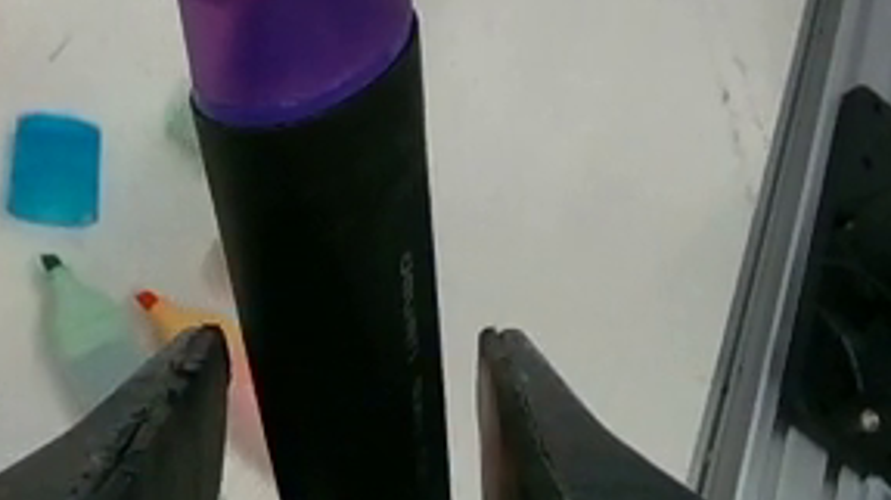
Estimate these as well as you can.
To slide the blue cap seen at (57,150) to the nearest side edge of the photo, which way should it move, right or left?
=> left
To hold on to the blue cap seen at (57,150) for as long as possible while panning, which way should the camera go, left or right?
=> left
